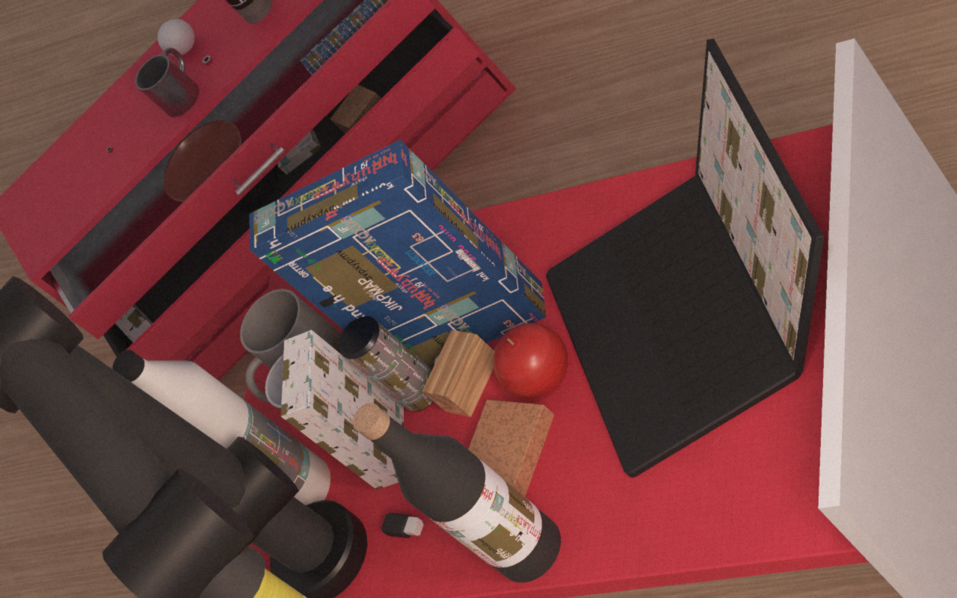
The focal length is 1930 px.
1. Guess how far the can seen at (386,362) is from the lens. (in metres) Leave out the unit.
2.11
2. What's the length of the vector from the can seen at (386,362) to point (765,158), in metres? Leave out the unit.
0.49
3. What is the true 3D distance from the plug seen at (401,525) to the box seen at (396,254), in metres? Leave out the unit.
0.29
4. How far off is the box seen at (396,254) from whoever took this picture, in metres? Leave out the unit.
2.05
